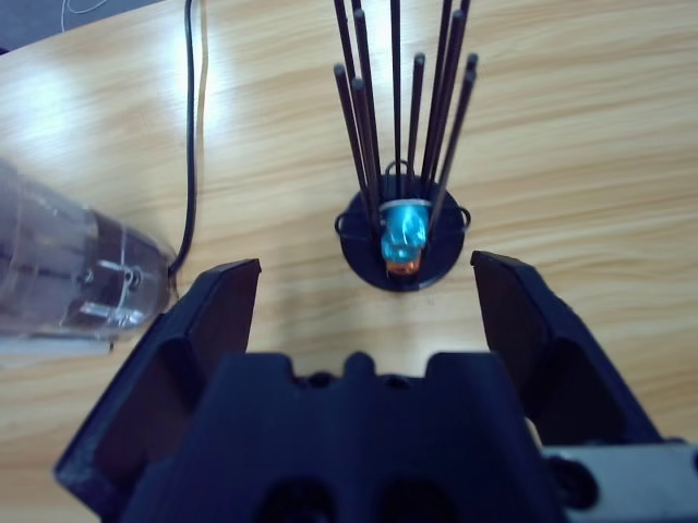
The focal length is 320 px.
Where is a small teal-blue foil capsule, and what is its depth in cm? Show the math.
Pixel: (406, 217)
Edge pixels: (405, 199), (405, 263)
Size in the image = 263 - 199 = 64 px
Physical size ≈ 4.4 cm
Depth = focal length · physical size / size in the image = 320 · 4.4 / 64 = 22.0 cm
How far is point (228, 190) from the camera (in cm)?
32.7
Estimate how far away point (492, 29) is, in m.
0.337
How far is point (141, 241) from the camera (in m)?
0.277
